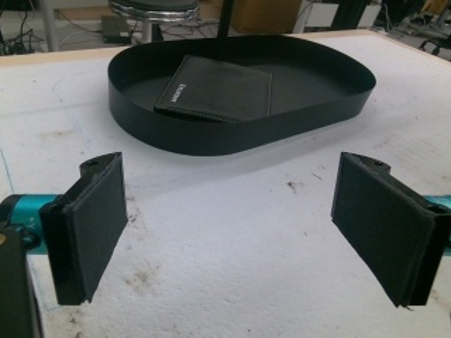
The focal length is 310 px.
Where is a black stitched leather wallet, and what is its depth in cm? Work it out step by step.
Pixel: (219, 90)
Edge pixels: (169, 83), (269, 102)
Apparent size = √((269 - 169)² + (102 - 83)²) = 102 px
Real size ≈ 9.4 cm
Depth = focal length × real size / apparent size = 310 × 9.4 / 102 = 28.6 cm
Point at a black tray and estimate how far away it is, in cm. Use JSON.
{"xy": [324, 83], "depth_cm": 37.5}
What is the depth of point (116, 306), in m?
0.14
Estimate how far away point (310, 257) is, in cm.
18.0
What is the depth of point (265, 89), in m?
0.30
